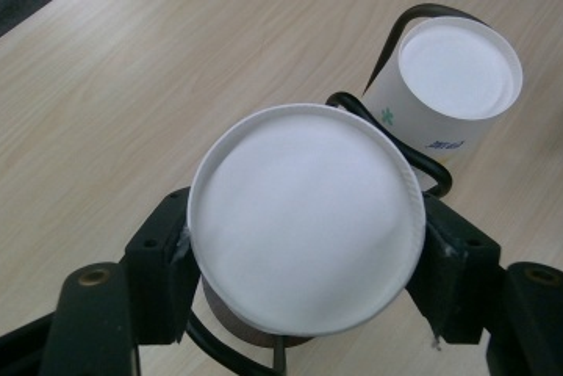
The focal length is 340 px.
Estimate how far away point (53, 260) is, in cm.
25.4
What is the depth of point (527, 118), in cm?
29.6
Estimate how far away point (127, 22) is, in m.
0.325
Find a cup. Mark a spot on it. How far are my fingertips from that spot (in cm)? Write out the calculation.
Where the fingertips would meet: pixel (295, 207), depth ≈ 11.2 cm
Cup: pixel (443, 90), depth ≈ 14.2 cm
Ahead = object depth - fingertip depth = 14.2 - 11.2 = 3.0 cm
Right of the fingertips ≈ 6.6 cm
Down from the fingertips ≈ -4.8 cm
Straight-line distance = sqrt(ahead^2 + right^2 + down^2) = sqrt(3.0^2 + 6.6^2 + (-4.8)^2) = 8.7 cm
